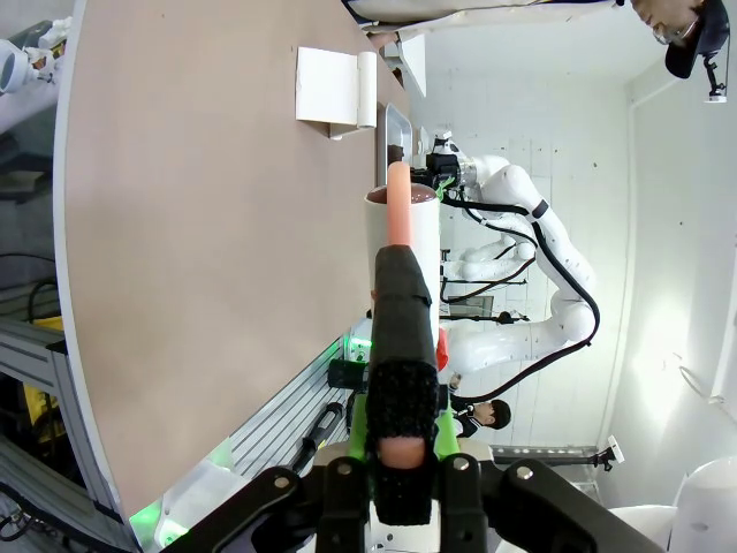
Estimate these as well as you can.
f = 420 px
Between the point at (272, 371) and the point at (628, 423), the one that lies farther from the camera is the point at (628, 423).
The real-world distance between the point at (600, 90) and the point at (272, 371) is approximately 418.9 centimetres.
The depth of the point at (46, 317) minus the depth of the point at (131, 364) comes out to 55.3 centimetres.
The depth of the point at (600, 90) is 332.7 centimetres.
